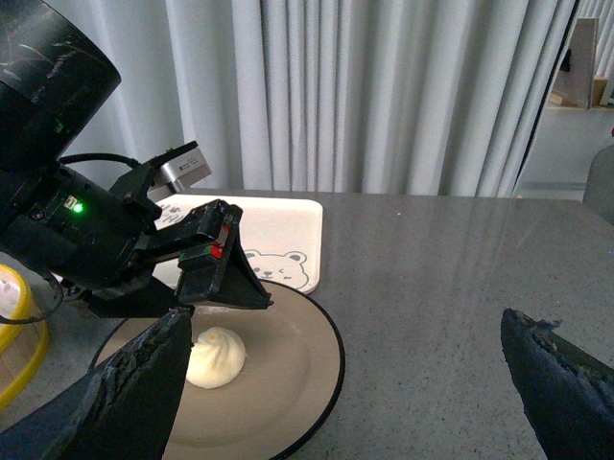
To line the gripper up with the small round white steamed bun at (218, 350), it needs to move 8.7 centimeters to the left.
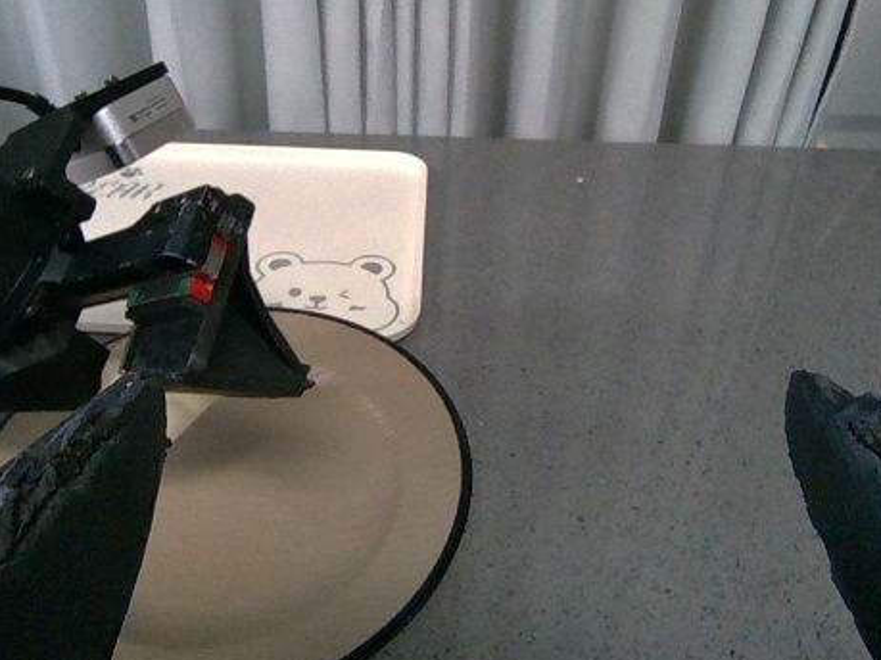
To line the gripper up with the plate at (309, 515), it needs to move 4.9 centimeters to the left.
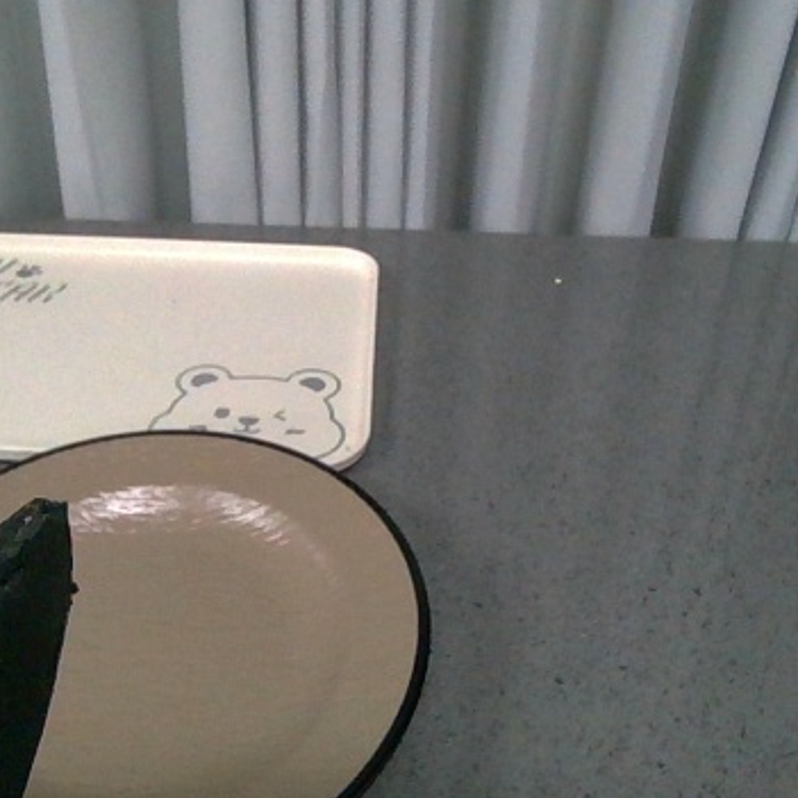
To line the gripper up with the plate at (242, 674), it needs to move 4.9 centimeters to the left.
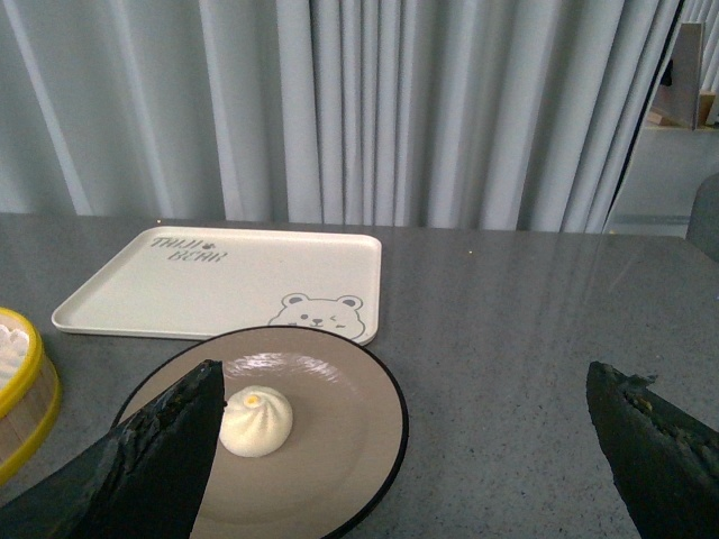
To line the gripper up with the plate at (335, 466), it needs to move 2.7 centimeters to the left.
